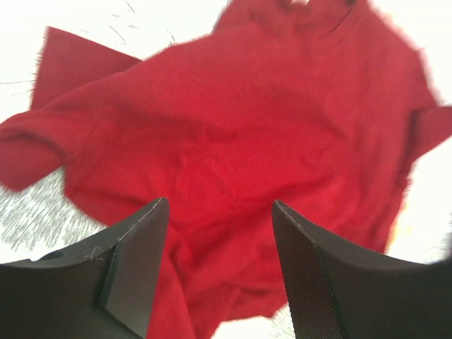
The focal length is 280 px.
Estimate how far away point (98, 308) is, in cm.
6.6
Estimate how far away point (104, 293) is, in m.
0.07
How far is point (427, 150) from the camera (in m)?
0.42
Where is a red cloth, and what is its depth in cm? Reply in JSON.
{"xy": [304, 106], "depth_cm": 34.6}
